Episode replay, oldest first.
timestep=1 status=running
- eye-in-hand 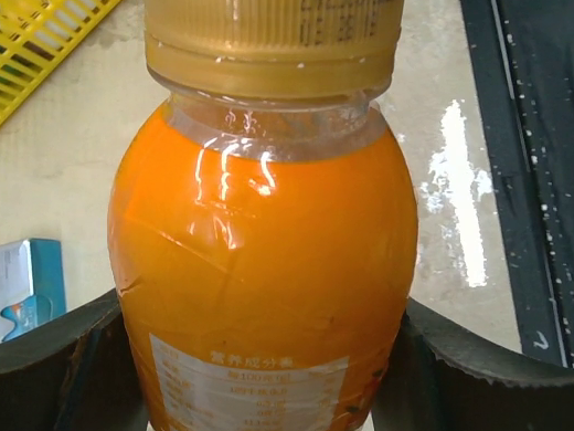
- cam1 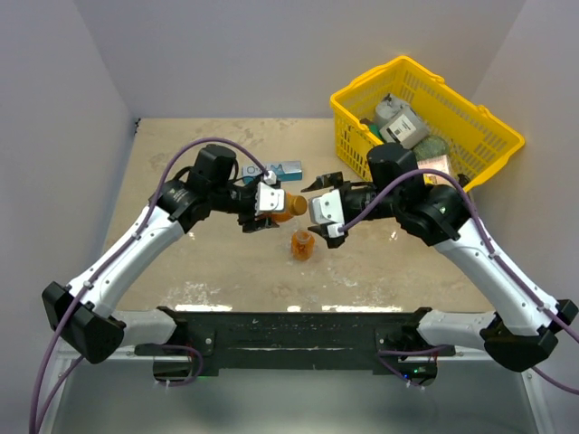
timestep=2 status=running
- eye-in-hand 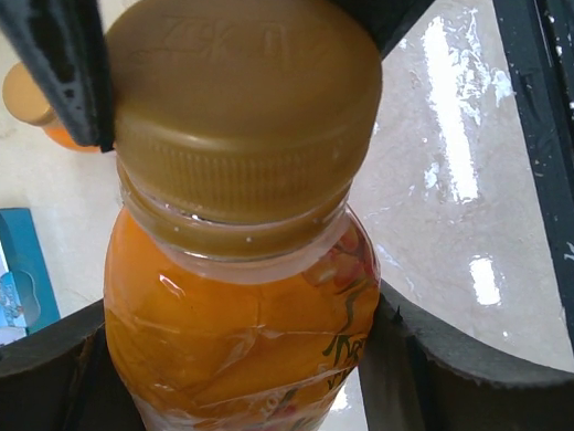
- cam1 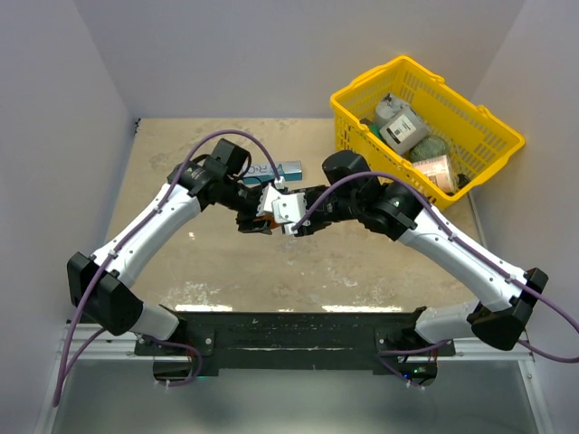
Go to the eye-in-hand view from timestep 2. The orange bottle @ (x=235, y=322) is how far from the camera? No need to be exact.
8 cm
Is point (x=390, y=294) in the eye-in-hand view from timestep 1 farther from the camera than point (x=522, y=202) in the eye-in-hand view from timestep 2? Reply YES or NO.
NO
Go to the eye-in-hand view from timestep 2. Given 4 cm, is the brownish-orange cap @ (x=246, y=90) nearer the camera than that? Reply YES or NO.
NO
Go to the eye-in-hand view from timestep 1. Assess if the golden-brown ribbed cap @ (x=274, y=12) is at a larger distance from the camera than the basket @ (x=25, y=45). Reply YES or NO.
NO
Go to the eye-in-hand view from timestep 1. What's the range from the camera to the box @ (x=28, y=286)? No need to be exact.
40 cm
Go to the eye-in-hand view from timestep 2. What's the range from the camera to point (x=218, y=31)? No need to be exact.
6 cm
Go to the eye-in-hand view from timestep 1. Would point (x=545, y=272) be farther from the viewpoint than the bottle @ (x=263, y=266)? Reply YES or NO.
YES
